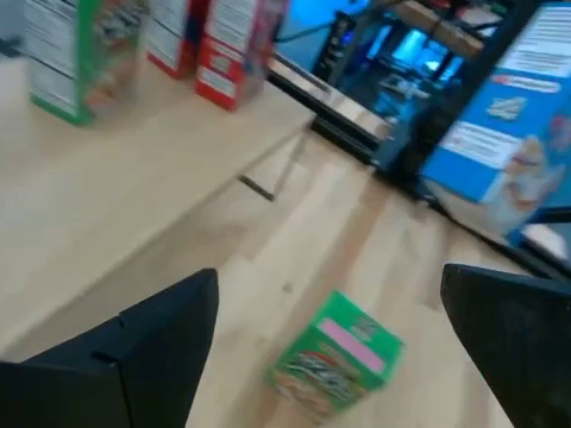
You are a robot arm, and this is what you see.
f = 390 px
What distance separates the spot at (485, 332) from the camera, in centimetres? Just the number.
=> 8.5
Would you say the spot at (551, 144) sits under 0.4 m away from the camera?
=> Yes.
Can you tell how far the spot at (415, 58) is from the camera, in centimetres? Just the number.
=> 328.5
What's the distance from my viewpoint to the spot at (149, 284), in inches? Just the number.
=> 15.4
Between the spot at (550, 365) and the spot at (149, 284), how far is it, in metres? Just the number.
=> 0.377
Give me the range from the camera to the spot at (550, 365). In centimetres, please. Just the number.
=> 6.6
